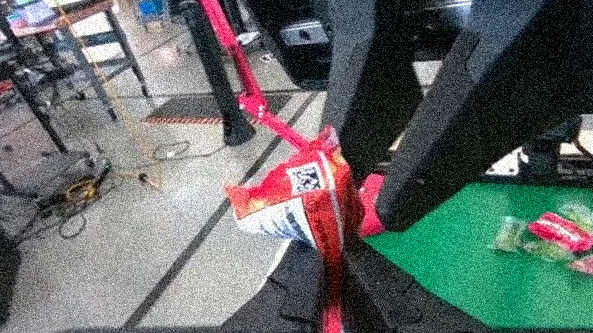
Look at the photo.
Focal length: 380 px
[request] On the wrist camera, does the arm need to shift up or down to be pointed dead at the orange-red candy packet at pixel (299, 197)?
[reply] up
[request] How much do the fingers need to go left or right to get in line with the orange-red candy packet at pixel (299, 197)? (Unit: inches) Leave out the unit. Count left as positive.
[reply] 0.4
